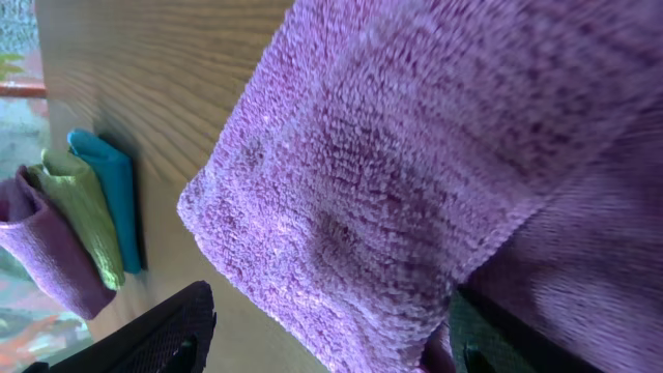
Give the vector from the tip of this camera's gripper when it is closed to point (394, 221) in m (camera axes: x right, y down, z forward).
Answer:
(0.019, -0.024, 0.004)

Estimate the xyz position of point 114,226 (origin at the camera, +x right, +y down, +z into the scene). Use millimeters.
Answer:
(-202, 39, 314)

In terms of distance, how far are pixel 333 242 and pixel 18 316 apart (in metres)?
1.284

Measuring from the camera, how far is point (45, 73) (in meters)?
0.627

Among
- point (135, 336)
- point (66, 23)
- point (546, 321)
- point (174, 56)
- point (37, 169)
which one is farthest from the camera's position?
point (66, 23)

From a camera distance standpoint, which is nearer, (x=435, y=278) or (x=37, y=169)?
(x=435, y=278)

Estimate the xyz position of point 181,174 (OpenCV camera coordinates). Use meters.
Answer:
(-0.107, -0.008, 0.245)

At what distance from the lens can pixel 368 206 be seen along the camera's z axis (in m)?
0.104

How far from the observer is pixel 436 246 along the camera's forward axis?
0.095m

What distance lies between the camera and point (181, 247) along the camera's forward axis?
26.3 centimetres

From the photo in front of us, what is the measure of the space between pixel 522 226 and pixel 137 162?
322 mm

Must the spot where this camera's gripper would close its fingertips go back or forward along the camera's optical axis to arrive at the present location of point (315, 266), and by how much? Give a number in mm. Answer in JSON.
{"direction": "forward", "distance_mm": 25}

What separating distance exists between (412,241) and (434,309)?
0.069ft

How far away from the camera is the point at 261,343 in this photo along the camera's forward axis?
19.6 cm

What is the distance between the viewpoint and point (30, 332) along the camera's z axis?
3.283ft

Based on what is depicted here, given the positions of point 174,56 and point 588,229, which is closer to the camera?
point 588,229

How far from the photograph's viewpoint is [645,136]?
66 millimetres

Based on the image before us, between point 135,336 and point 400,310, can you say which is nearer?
point 135,336

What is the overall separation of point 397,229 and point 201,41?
0.561 ft

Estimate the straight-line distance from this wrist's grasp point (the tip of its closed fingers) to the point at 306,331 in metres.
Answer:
0.047

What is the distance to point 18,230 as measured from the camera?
0.259 metres

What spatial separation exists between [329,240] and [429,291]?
0.119 feet

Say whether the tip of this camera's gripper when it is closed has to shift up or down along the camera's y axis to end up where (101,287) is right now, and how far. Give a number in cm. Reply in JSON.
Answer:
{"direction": "down", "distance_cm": 6.4}

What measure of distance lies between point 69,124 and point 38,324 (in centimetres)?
85.0

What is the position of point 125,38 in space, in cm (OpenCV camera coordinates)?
(-17.8, -12.8, 29.2)

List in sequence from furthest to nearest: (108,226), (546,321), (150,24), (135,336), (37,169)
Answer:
1. (37,169)
2. (108,226)
3. (150,24)
4. (546,321)
5. (135,336)

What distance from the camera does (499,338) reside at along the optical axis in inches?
2.64
